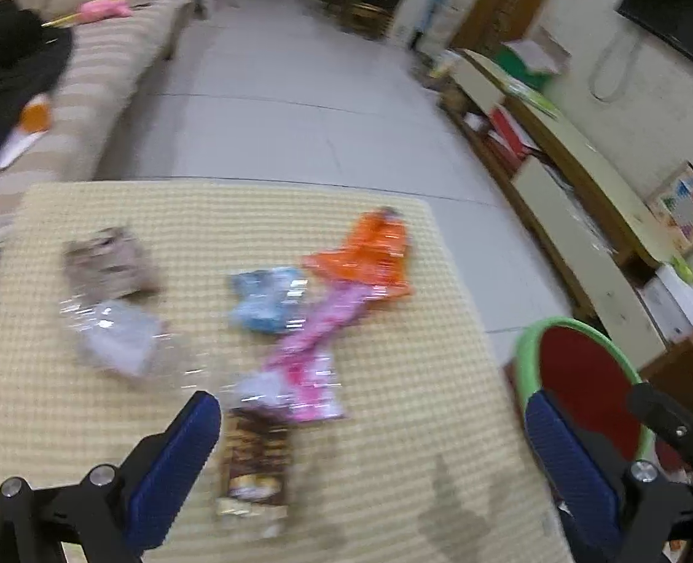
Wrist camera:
Of the two, point [642, 222] and point [163, 236], which one is farther back? Reply in plain English.
Answer: The more distant is point [642, 222].
Camera-to-point [82, 362] range? Reply in plain English.
Answer: It's roughly 259 millimeters from the lens.
Straight-line distance, point [642, 222] to point [308, 503]? Reply in plain English.
Answer: Roughly 1413 millimeters in a straight line.
Would point [653, 204] be farther from the viewpoint than point [112, 233]? Write 1 for yes and 0 for no.
Answer: 1
Estimate depth: point [308, 503]. Reply in plain English.
Answer: That's 252 millimeters.
